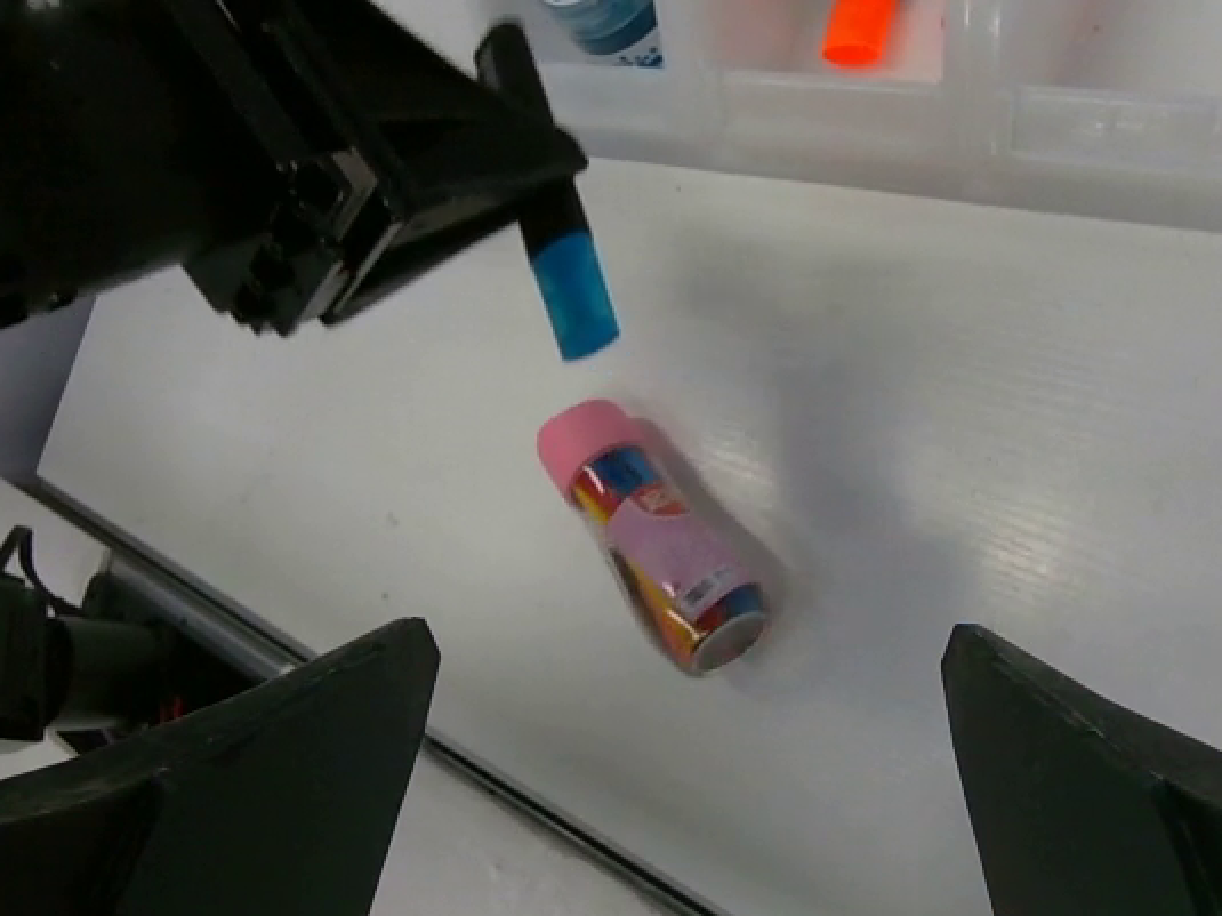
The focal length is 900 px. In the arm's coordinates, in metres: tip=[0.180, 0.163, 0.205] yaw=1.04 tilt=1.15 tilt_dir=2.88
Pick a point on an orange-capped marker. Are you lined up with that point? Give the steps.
Orange-capped marker: at (859, 30)
Spot straight below the gripper: (981, 682)
Offset right in the image ≈ -0.030 m
Offset up in the image ≈ 0.260 m
Image right, in the arm's axes = (cos(yaw), sin(yaw)) = (cos(1.04), sin(1.04)) = (0.506, 0.862)
Image up, in the arm's axes = (-sin(yaw), cos(yaw)) = (-0.862, 0.506)
Move = offset right × image right + offset up × image up = -0.030 × (0.506, 0.862) + 0.260 × (-0.862, 0.506) = (-0.239, 0.106) m
Target = tip + move = (0.180, 0.163) + (-0.239, 0.106) = (-0.059, 0.269) m
Length of the move = √((-0.239)² + 0.106²) = 0.261 m
Lined up (within 0.02 m)? 0.261 ≥ 0.02, so no
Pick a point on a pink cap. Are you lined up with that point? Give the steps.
Pink cap: at (590, 430)
Spot straight below the gripper: (981, 682)
Offset right in the image ≈ -0.142 m
Offset up in the image ≈ 0.101 m
Image right, in the arm's axes = (cos(yaw), sin(yaw)) = (cos(1.04), sin(1.04)) = (0.506, 0.862)
Image up, in the arm's axes = (-sin(yaw), cos(yaw)) = (-0.862, 0.506)
Move = offset right × image right + offset up × image up = -0.142 × (0.506, 0.862) + 0.101 × (-0.862, 0.506) = (-0.159, -0.071) m
Target = tip + move = (0.180, 0.163) + (-0.159, -0.071) = (0.021, 0.092) m
Length of the move = √((-0.159)² + (-0.071)²) = 0.174 m
Lined up (within 0.02 m)? 0.174 ≥ 0.02, so no
